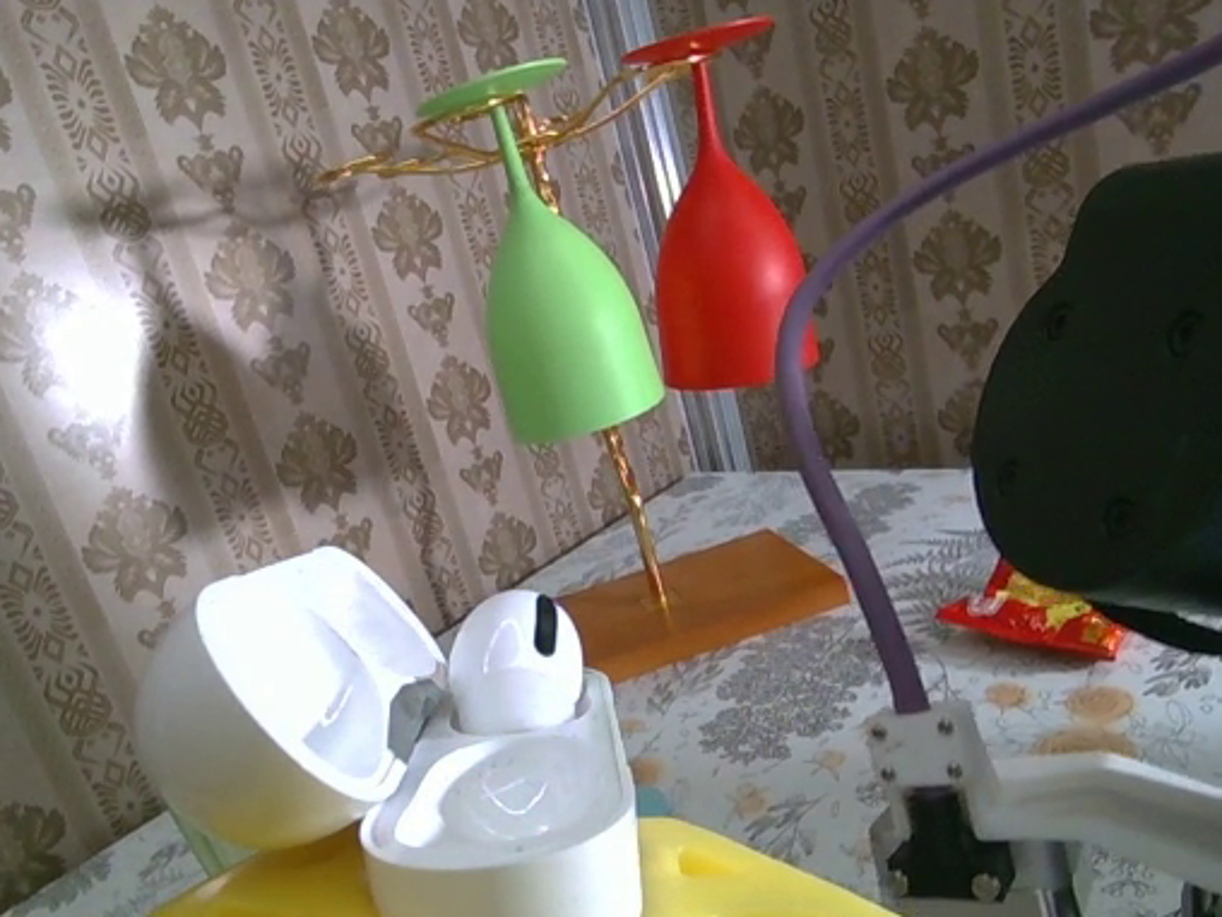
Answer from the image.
To touch the white earbud at (491,682) and then the lid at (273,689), should the gripper travel to the right or left? -> Left.
Between the white earbud at (491,682) and the lid, which would min() with key set to pixel x return, the lid or the white earbud at (491,682)? -> The lid.
